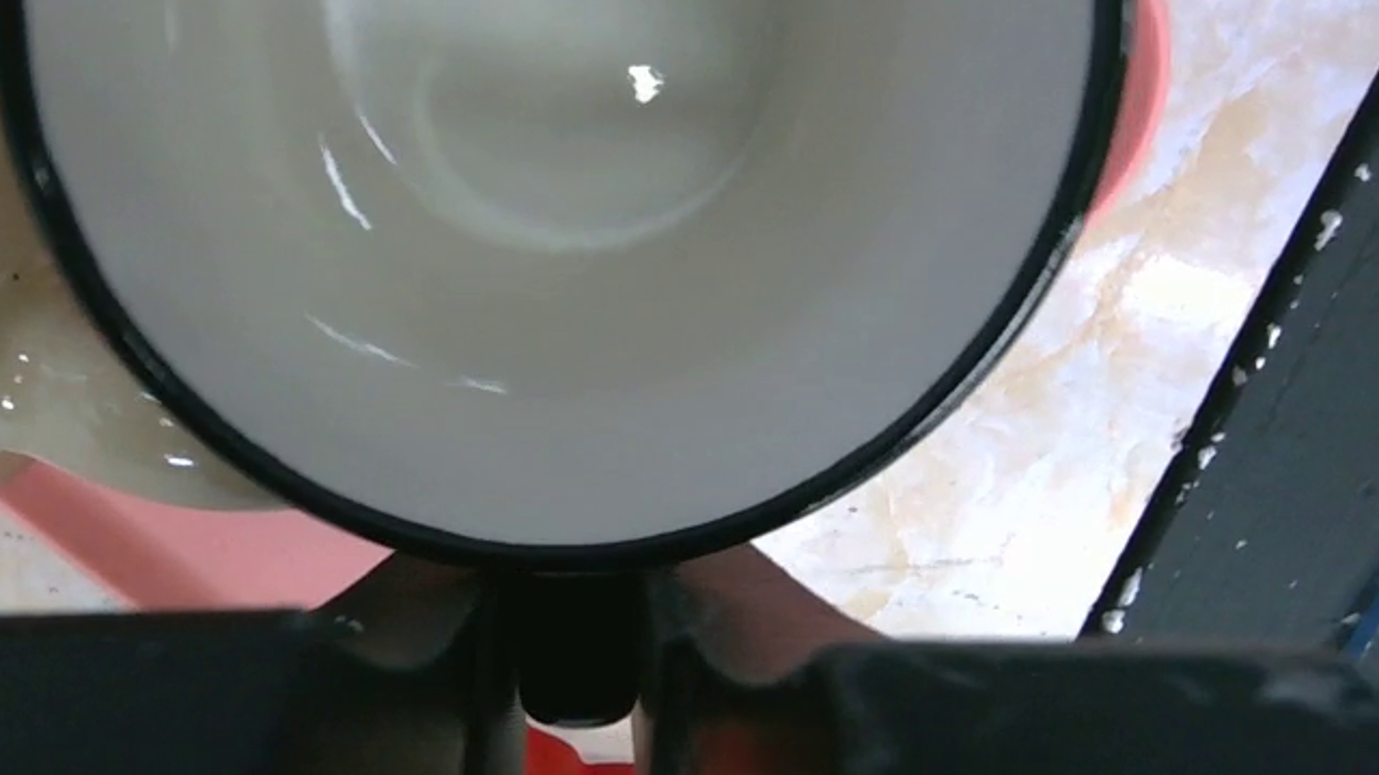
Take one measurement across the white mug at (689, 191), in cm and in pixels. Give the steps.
Physical size ≈ 9.4 cm
Edge pixels: (29, 191), (1091, 191)
Size in pixels = 1091 - 29 = 1062 px
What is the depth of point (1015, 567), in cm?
21.5
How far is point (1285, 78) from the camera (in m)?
0.18
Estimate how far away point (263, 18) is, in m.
0.11
